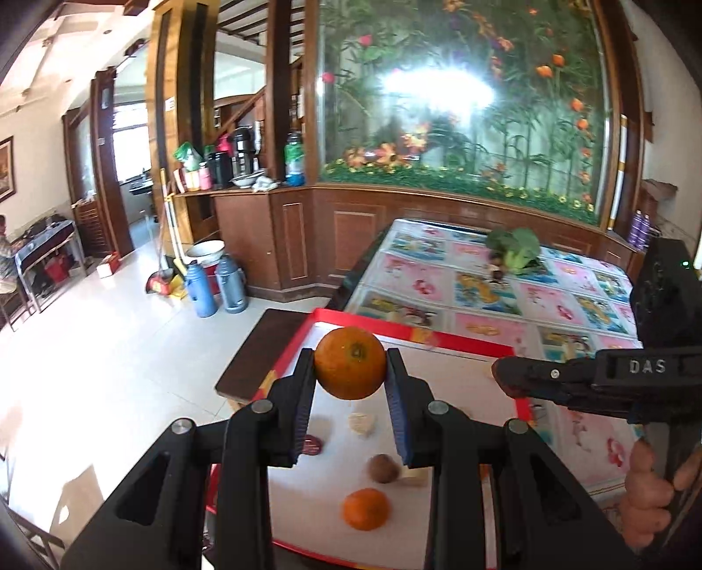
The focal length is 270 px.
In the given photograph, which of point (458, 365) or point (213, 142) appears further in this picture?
point (213, 142)

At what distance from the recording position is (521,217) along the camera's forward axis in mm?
1146

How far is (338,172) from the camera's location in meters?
1.38

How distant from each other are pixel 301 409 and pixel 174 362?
148.5cm

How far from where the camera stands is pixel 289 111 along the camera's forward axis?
1.32m

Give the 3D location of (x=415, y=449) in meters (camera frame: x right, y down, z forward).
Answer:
(0.019, 0.046, 0.066)

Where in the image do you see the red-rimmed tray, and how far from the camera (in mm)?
[413,336], 306 mm

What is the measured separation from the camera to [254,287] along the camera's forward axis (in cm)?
165.8

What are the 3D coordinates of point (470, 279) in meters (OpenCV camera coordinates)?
(0.230, -0.017, 0.471)

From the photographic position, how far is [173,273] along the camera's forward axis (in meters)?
1.82

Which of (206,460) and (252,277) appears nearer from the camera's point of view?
(206,460)

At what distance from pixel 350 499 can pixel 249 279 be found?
5.394 feet

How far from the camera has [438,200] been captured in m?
1.24

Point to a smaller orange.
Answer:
(366,509)

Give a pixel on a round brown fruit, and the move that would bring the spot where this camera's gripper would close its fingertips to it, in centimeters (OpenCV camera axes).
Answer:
[383, 468], offset (2.7, 10.1, 4.0)

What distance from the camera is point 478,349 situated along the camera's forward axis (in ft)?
0.96

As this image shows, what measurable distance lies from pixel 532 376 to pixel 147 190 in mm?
4226

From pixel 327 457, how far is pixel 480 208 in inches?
52.34

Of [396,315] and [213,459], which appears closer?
[213,459]

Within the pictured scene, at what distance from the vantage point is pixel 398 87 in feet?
3.50
